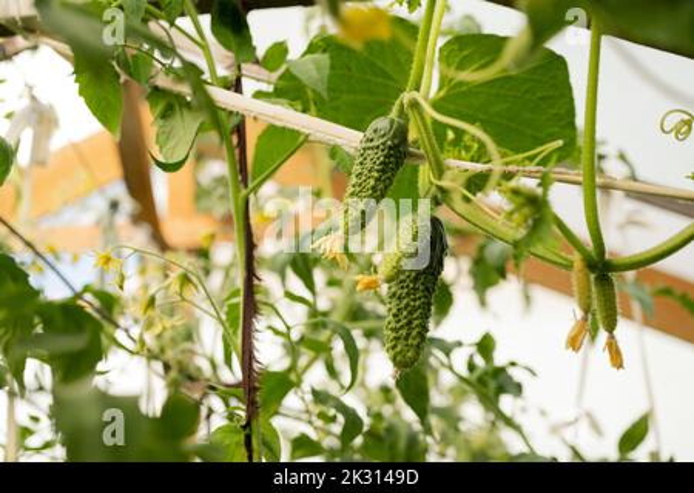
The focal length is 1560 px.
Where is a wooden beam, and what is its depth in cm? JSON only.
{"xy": [138, 160], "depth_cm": 308.3}
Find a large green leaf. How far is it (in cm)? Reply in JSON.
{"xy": [355, 77], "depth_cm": 109.9}
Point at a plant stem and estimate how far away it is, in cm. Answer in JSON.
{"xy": [591, 147], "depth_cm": 77.2}
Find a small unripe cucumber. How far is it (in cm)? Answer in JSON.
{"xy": [414, 304], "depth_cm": 79.6}
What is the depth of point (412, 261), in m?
0.808
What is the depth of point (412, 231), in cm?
80.5
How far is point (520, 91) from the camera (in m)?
1.096
